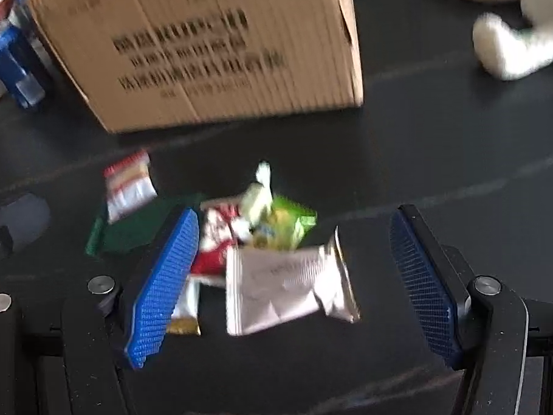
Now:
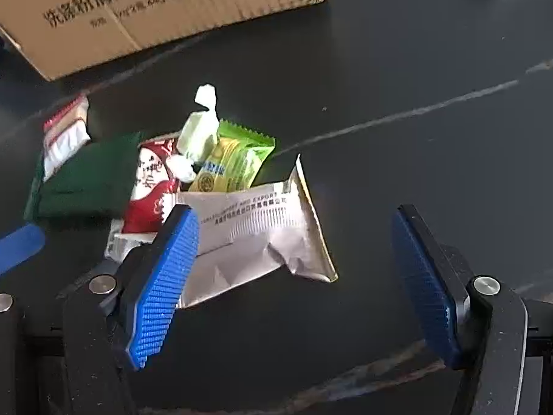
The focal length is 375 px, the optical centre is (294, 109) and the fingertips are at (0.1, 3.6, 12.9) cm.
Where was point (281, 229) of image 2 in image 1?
[321, 281]
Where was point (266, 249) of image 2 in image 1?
[310, 294]
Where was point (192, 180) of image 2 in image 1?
[249, 239]
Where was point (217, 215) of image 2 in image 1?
[271, 267]
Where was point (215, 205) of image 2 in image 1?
[269, 259]
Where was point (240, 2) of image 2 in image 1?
[294, 99]
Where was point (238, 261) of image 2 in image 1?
[288, 301]
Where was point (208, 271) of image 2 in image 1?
[263, 307]
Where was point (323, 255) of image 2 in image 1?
[351, 302]
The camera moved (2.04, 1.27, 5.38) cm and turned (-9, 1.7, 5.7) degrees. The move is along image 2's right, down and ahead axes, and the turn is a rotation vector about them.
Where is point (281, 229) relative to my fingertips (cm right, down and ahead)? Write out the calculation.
Same point in image 1: (321, 281)
Lens distortion: too large to triangulate
Depth by eye ≈ 12.6 cm
Right of the camera ≈ -0.5 cm
Down from the camera ≈ 4.2 cm
From the fingertips = (right, down, depth) − fingertips = (-0.5, 4.2, 12.6) − (0.1, 3.6, 12.9) = (-0.6, 0.6, -0.3) cm
If I closed now, would that point be between the fingertips? yes
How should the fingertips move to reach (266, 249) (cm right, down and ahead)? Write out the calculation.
Same point in image 1: (310, 294)
Lens distortion: too large to triangulate
Depth by eye ≈ 12.4 cm
Right of the camera ≈ -1.0 cm
Down from the camera ≈ 4.9 cm
From the fingertips = (right, down, depth) − fingertips = (-1.0, 4.9, 12.4) − (0.1, 3.6, 12.9) = (-1.1, 1.3, -0.5) cm
If I closed now, would that point be between the fingertips? maybe
